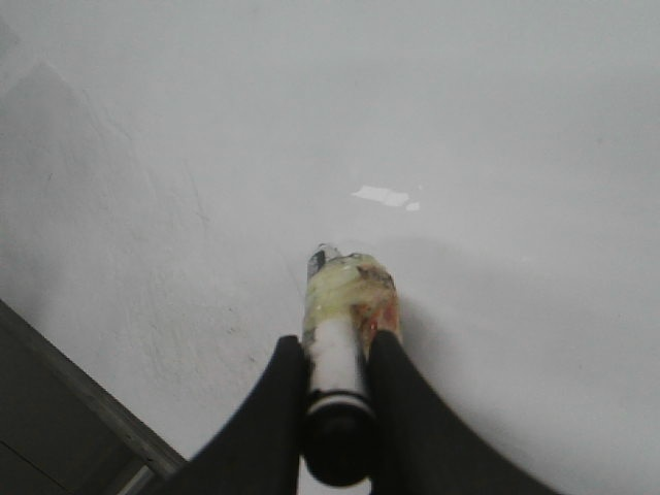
The distance separating the surface at (423, 152) and the surface at (110, 43) is roughly 214 mm.
Of the surface at (423, 152) and the surface at (277, 408), the one with the larger depth is the surface at (423, 152).
The depth of the surface at (110, 43) is 297 mm.
The estimated distance from the surface at (352, 409) to the surface at (277, 408) is 12 mm.
Taking depth into account, the surface at (317, 140) and the surface at (100, 381) are 231 mm apart.
Looking at the surface at (352, 409) and the surface at (100, 381), the camera sits closer to the surface at (352, 409).
The surface at (317, 140) sits 214 mm from the camera.
